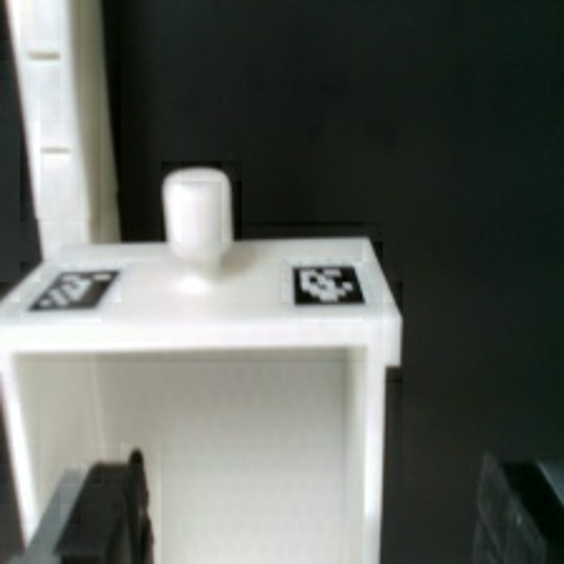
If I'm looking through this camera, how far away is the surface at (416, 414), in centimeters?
21.3 centimeters
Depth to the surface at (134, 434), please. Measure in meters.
0.159 meters
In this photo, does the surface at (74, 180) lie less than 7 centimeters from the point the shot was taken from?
no
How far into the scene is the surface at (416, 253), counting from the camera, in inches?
7.7 inches
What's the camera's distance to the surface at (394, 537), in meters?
0.227 meters
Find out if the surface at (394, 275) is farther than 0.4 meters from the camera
no
